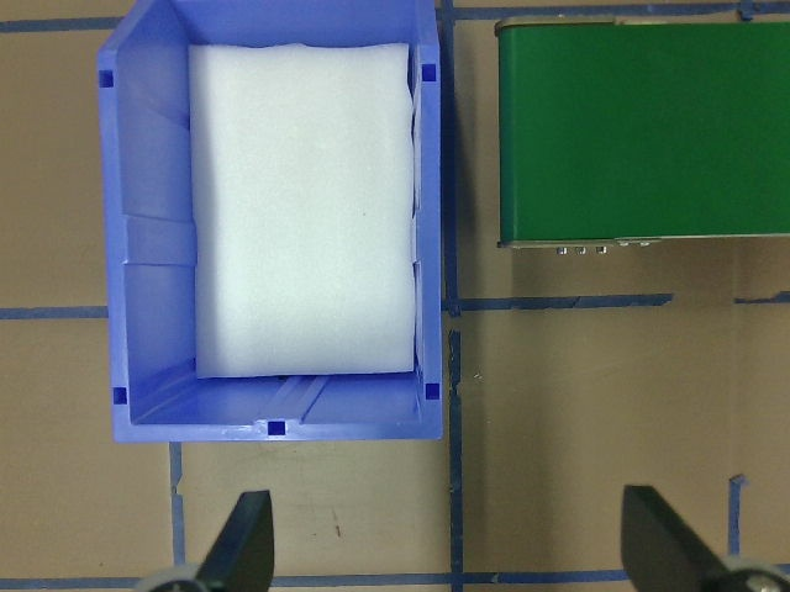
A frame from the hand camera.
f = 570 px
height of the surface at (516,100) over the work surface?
Approximately 0.07 meters.
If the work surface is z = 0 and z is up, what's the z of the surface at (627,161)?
Approximately 0.07 meters.
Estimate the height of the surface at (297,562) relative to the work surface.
Approximately 0.00 meters.
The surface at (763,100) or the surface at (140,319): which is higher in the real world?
The surface at (140,319).
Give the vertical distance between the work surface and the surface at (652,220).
Approximately 0.07 meters.
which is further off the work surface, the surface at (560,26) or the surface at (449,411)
The surface at (560,26).
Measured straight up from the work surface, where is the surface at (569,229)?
Approximately 0.07 meters.
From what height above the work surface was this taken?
Approximately 0.48 meters.
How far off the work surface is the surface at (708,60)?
Approximately 0.07 meters.
